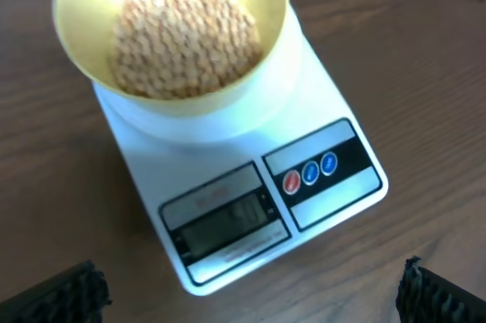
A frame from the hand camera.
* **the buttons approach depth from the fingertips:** 5 inches
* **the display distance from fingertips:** 4 inches
